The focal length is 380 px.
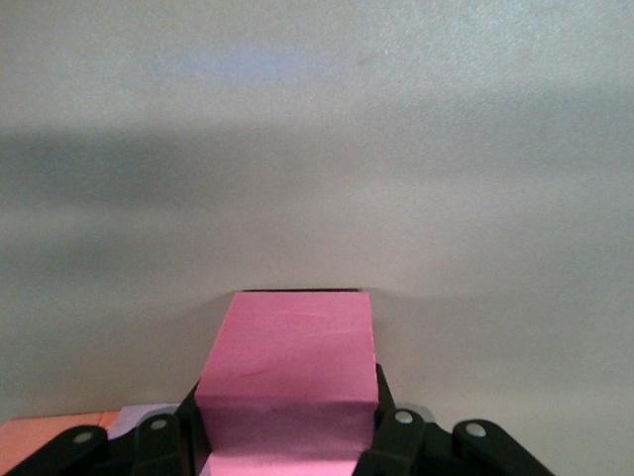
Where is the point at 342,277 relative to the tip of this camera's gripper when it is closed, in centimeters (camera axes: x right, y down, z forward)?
(2.1, -4.3, 0.9)

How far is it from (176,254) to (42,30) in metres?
0.095

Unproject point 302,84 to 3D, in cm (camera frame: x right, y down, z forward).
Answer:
(-0.6, -5.9, 14.5)

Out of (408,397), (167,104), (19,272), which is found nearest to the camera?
(167,104)

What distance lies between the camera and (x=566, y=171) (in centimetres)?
15.7

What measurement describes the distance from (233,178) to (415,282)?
0.092m

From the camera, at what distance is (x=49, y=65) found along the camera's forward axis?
141mm

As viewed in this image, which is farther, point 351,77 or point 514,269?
point 514,269

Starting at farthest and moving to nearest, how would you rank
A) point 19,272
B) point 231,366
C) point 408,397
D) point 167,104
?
point 408,397
point 19,272
point 167,104
point 231,366

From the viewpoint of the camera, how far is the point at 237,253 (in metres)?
0.169

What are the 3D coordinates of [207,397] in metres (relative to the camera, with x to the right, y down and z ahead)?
(-0.034, 0.047, 0.115)

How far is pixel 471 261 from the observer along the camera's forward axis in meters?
0.171

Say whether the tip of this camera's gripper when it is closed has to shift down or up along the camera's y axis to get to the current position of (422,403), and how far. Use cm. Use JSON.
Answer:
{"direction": "down", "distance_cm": 2.6}

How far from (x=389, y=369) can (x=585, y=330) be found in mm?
97

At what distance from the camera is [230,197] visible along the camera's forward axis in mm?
160

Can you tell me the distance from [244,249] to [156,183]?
1.78 inches

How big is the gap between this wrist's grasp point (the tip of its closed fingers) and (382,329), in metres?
0.049

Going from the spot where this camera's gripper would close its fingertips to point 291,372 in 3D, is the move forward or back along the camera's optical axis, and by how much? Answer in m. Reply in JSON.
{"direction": "back", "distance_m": 0.042}

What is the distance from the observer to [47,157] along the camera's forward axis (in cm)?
15.3

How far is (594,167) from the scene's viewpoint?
0.515ft

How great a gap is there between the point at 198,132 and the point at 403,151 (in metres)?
0.082

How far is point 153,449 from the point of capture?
0.097 m

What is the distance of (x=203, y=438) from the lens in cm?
12.6

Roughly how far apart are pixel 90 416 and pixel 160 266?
98mm

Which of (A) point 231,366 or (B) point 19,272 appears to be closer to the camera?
(A) point 231,366

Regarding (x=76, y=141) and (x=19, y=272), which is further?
(x=19, y=272)

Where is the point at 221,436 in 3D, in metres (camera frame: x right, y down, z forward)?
(-0.031, 0.062, 0.120)
